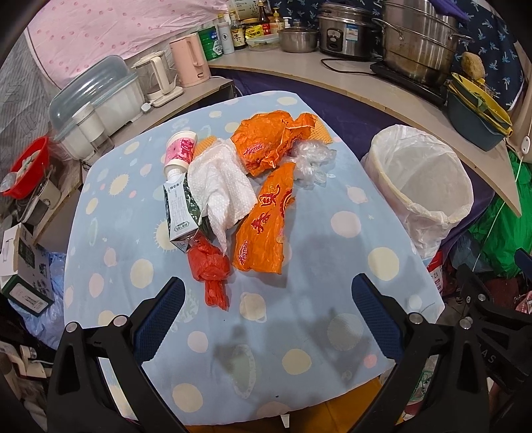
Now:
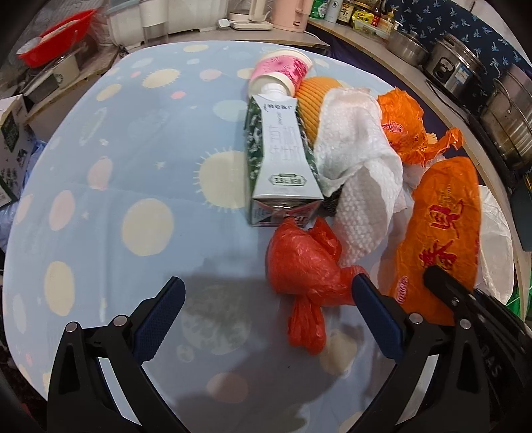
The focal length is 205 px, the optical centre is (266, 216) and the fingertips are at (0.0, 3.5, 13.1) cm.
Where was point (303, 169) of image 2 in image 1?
[187, 217]
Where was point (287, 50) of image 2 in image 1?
[177, 134]
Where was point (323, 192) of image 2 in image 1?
[197, 223]
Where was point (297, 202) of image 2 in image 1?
[189, 234]
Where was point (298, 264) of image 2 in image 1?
[196, 263]
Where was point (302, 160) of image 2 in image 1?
[186, 213]
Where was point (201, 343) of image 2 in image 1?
[179, 319]
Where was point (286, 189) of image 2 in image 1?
[181, 231]
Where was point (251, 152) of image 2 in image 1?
[167, 219]
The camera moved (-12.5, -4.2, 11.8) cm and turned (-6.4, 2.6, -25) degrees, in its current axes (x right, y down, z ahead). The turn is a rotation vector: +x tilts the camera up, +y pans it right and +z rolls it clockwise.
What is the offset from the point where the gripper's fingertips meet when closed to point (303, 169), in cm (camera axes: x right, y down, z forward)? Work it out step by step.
In image 1: (187, 217)
Lens distortion: small
Corrected for the turn = (187, 217) rotated by (6.4, -2.6, 25) degrees = (187, 158)
Shift in x = 187 - 303 = -116 px
Pixels from centre = 187 - 266 = -79 px
Depth = (focal length · move right - pixels from centre · move ahead) / shift = (205 · (-12.5) - (-79) · 11.8) / (-116) = (-2562.5 - (-932.2)) / (-116) = -1630.3 / (-116) = 14.1 cm
Right of the camera = (x - centre x) · depth / focal length = (303 - 266) · 14.1 / 205 = 2.5 cm
Down from the camera = (y - centre y) · depth / focal length = (169 - 216) · 14.1 / 205 = -3.2 cm
Offset = (right, down, depth) - fingertips = (2.5, -3.2, 14.1) - (0.0, 3.5, 13.1) = (2.5, -6.7, 1.0) cm
Between the fingers? no
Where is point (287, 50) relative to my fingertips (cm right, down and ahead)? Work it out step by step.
In image 1: (177, 134)
Lens distortion: too large to triangulate
Depth ≈ 20.3 cm
Right of the camera ≈ 2.7 cm
Down from the camera ≈ -21.6 cm
Offset = (right, down, depth) - fingertips = (2.7, -21.6, 20.3) - (0.0, 3.5, 13.1) = (2.7, -25.1, 7.2) cm
Between the fingers? no
